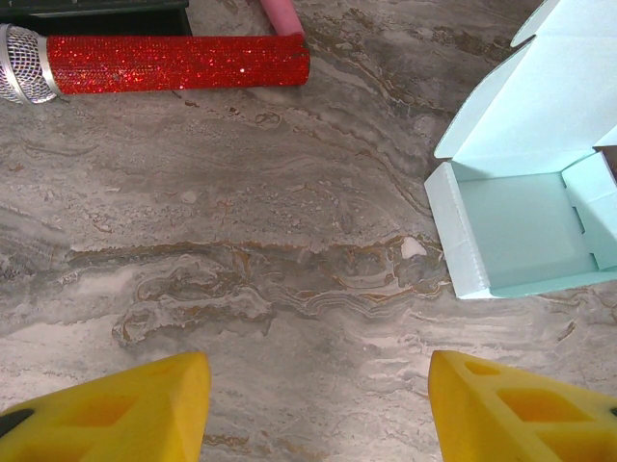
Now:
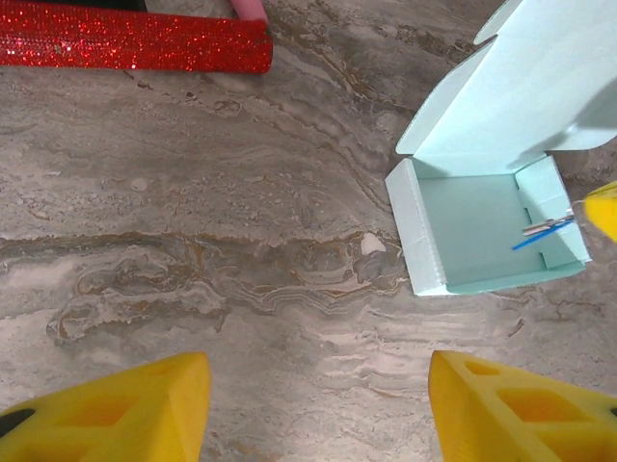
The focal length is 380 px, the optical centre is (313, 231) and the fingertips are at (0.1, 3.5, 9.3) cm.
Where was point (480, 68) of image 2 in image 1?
[520, 68]
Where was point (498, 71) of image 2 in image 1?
[540, 70]
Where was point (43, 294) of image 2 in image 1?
[108, 300]
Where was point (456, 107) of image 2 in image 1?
[495, 109]
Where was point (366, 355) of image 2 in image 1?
[409, 358]
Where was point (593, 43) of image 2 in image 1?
out of view
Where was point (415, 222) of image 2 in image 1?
[455, 226]
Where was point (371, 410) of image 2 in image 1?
[415, 413]
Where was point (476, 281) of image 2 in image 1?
[521, 284]
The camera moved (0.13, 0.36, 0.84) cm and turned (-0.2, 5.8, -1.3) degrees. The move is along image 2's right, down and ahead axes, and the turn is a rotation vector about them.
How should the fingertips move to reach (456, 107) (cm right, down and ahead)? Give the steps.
Match in image 1: (495, 109)
Lens distortion: small
Without the rotation = (495, 109) rotated by (0.2, -5.8, 1.3) degrees = (452, 116)
Shift in y = 116 - 107 = 9 px, too small to triangulate
Depth: about 25.3 cm
Right of the camera: about 9.6 cm
Down from the camera: about -8.4 cm
From the fingertips = (right, down, depth) - fingertips = (9.6, -8.4, 25.3) - (0.1, 3.5, 9.3) = (9.5, -11.9, 16.0) cm
Between the fingers? no
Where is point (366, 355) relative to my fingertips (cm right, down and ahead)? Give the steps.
Match in image 1: (409, 358)
Lens distortion: small
Without the rotation = (409, 358) rotated by (0.2, -5.8, 1.3) degrees = (366, 356)
Shift in y = 356 - 355 = 1 px, too small to triangulate
Depth: about 27.7 cm
Right of the camera = (x - centre x) * depth / focal length = (366 - 313) * 27.7 / 380 = 3.9 cm
Down from the camera = (y - centre y) * depth / focal length = (355 - 231) * 27.7 / 380 = 9.0 cm
From the fingertips = (right, down, depth) - fingertips = (3.9, 9.0, 27.7) - (0.1, 3.5, 9.3) = (3.8, 5.5, 18.4) cm
Between the fingers? no
